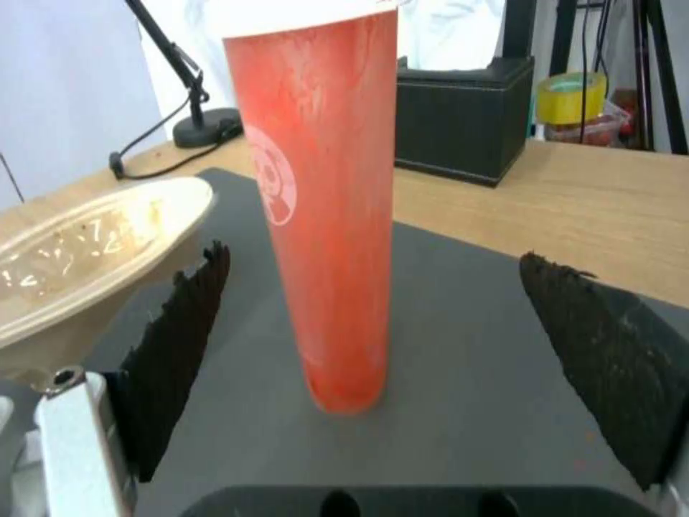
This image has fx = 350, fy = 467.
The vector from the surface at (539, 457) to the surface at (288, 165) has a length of 0.174 metres.
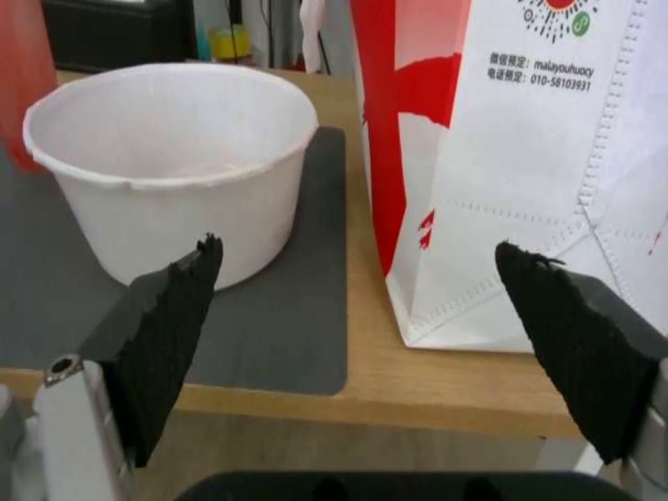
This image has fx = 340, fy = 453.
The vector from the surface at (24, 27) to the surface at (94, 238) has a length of 0.214 metres.
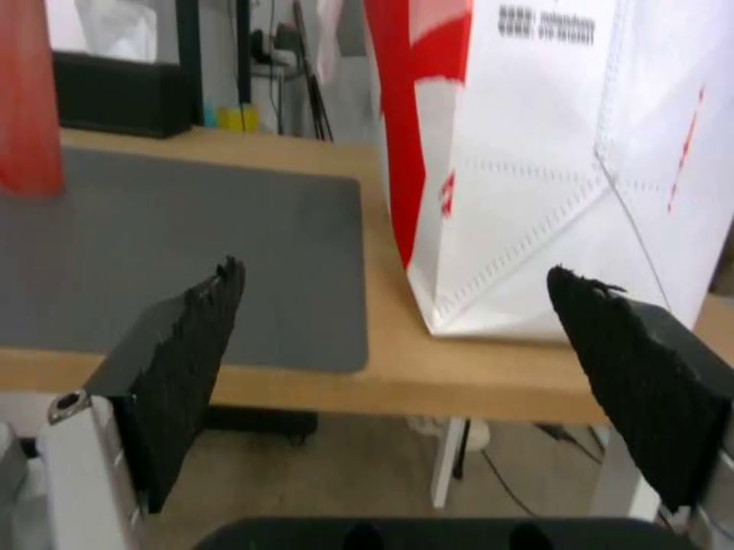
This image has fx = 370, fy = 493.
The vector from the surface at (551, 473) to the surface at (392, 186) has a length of 1.289 metres.
